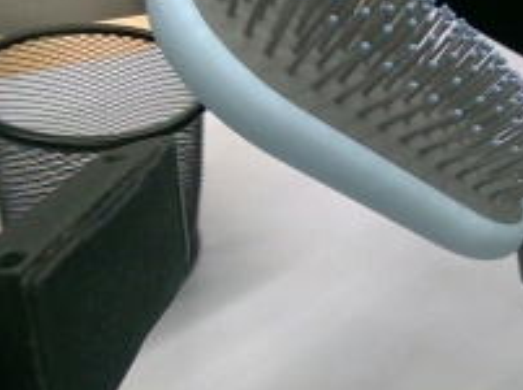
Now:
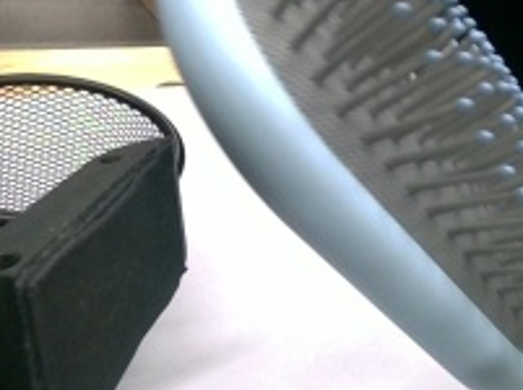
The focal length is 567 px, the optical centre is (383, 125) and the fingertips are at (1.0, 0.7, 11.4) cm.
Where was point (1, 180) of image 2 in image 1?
[58, 112]
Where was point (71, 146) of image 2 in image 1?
[110, 81]
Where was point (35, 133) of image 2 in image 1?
[75, 76]
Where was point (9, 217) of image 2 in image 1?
[73, 143]
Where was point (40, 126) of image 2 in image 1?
[79, 70]
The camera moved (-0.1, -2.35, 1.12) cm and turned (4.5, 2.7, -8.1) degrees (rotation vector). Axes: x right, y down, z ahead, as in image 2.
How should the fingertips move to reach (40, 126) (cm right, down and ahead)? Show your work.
In image 1: (79, 70)
Lens distortion: small
With the camera's turn undone = (79, 70) rotated by (-4.5, -2.7, 8.1) degrees = (54, 69)
Shift in y = 69 − 126 = -57 px
Pixels from centre = 69 − 125 = -56 px
Depth = (focal length × move down − pixels from centre × move ahead) ÷ shift = (567 × (-2.35) − (-56) × 1.12) ÷ (-57) = (-1332.45 − (-62.72)) ÷ (-57) = -1269.73 ÷ (-57) = 22.3 cm
Right of the camera = (x − centre x) × depth ÷ focal length = (40 − 383) × 22.3 ÷ 567 = -13.5 cm
Down from the camera = (y − centre y) × depth ÷ focal length = (126 − 125) × 22.3 ÷ 567 = 0.0 cm
Offset = (right, down, depth) − fingertips = (-13.5, 0.0, 22.3) − (1.0, 0.7, 11.4) = (-14.5, -0.7, 10.9) cm
Between the fingers? no
